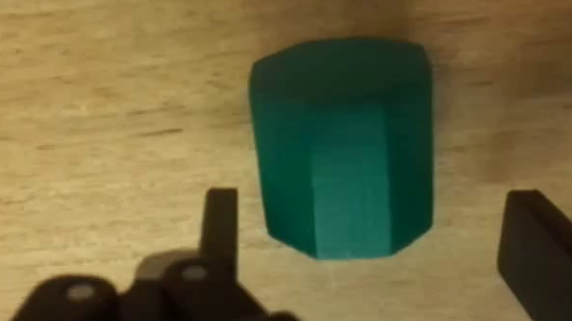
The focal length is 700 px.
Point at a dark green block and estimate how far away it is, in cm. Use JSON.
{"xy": [339, 90], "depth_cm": 13.8}
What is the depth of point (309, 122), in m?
0.137
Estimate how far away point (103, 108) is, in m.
0.180
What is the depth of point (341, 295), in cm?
19.9
